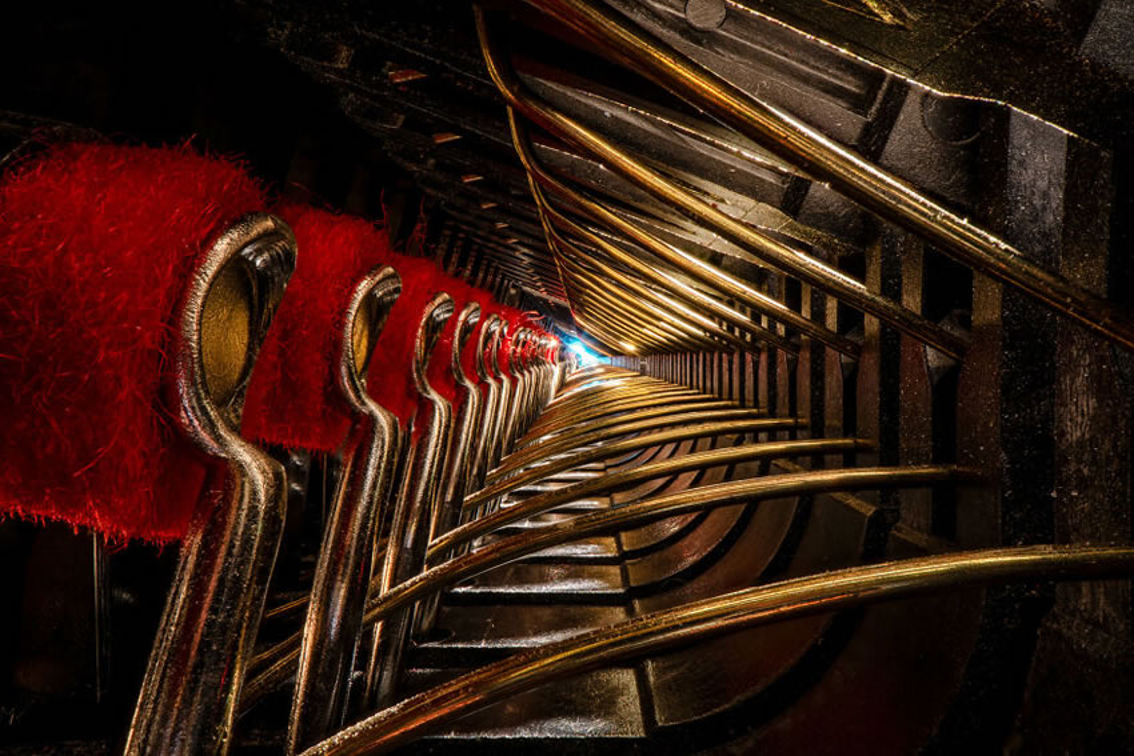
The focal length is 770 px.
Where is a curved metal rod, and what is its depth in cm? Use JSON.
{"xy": [602, 526], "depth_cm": 3.7}
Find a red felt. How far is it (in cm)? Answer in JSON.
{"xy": [312, 332], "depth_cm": 3.6}
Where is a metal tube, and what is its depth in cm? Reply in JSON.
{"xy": [709, 212], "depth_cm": 3.9}
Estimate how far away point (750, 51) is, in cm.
3.4
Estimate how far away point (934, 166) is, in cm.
3.5
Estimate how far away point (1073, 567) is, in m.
0.022
